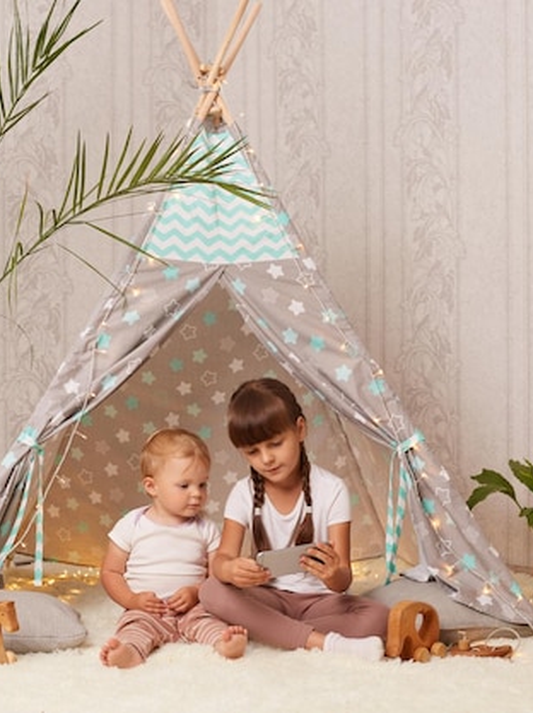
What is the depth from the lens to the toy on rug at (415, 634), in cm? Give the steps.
Opposite edges: (412, 601), (412, 660)
Physical size across the view ~ 13.1 cm
Size in the image = 660 - 601 = 59 px
Focal length ~ 1260 px
Distance from the camera = focal length * physical size / size in the image = 1260 * 13.1 / 59 = 279.8 cm
